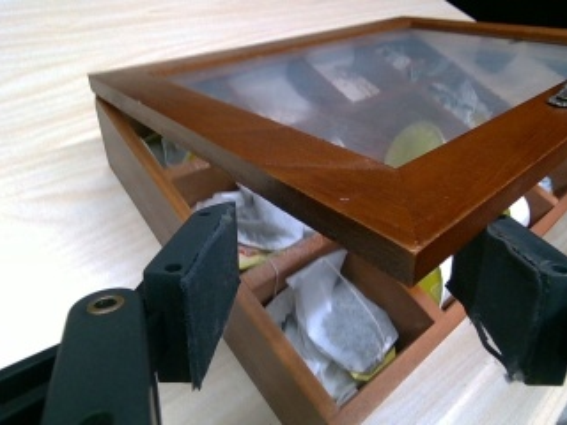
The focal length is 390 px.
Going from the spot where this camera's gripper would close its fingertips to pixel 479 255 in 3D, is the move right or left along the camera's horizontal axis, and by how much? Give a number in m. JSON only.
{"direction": "right", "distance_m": 0.024}

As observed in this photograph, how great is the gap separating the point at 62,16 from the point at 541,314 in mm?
390

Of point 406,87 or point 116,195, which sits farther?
point 116,195

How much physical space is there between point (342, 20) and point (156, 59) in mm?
227

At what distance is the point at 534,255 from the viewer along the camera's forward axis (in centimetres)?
6.8

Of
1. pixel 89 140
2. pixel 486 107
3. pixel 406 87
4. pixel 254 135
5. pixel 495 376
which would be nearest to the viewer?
pixel 254 135

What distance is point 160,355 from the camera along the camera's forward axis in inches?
2.90

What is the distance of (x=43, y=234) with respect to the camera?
206 mm

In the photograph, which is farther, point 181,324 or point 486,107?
point 486,107

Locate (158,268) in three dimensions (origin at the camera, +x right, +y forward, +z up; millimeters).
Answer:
(-23, 73, -10)

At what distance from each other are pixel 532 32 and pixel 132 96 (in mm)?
262

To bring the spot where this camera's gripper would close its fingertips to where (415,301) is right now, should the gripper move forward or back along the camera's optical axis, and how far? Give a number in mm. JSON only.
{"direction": "forward", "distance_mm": 47}

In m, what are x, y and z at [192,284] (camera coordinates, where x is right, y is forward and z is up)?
(-0.017, 0.073, -0.013)

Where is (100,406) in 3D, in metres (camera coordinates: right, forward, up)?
(-0.023, 0.050, -0.024)

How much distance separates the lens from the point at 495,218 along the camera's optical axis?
79 mm

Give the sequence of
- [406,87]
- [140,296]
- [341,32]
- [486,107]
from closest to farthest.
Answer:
[140,296] → [486,107] → [406,87] → [341,32]

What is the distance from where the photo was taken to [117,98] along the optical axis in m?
0.187

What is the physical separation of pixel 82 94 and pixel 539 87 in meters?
0.278

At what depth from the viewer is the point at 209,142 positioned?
4.34 inches

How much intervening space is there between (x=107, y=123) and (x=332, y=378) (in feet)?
0.539

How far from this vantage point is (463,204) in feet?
0.239

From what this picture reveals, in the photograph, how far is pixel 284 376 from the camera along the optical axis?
139 mm

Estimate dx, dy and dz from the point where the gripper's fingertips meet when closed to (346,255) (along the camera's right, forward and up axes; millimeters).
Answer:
(10, 66, -13)

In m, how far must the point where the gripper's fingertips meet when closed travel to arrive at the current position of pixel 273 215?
0.065

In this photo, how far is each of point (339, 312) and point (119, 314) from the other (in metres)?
0.120

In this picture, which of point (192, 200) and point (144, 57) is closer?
point (192, 200)

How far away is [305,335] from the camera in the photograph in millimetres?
160
